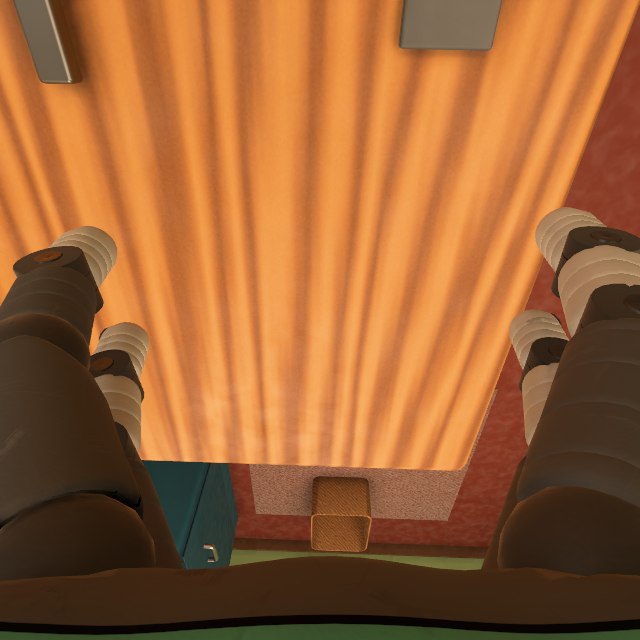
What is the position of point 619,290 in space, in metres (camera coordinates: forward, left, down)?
(0.077, -0.058, -0.006)

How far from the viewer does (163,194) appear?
27.1 centimetres

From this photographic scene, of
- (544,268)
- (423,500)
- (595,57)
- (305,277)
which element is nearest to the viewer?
(595,57)

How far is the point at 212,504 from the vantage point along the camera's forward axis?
1608mm

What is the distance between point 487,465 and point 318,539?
3.036 ft

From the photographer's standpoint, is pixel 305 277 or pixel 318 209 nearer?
pixel 318 209

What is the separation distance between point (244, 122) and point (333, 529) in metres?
2.20

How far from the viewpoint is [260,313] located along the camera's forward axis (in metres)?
0.33

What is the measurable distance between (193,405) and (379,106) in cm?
30.7

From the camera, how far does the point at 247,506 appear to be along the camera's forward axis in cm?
214.3

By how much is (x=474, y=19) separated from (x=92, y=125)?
0.751ft

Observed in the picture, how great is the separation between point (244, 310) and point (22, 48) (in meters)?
0.21

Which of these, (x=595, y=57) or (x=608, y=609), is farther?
(x=595, y=57)

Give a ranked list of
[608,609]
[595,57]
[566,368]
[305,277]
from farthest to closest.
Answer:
[305,277]
[595,57]
[566,368]
[608,609]

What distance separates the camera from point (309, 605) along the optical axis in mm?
31

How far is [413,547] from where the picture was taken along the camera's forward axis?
7.593 feet

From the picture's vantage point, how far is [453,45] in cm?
21.2

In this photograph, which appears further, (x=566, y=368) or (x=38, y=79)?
(x=38, y=79)

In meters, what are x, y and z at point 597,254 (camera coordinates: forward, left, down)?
(0.091, -0.064, -0.015)

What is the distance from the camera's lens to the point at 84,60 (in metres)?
0.23

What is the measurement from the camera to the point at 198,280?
0.31 m

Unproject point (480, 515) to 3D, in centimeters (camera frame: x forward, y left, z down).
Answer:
(213.3, -86.6, 105.5)

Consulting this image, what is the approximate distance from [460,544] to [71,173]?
268.1 cm
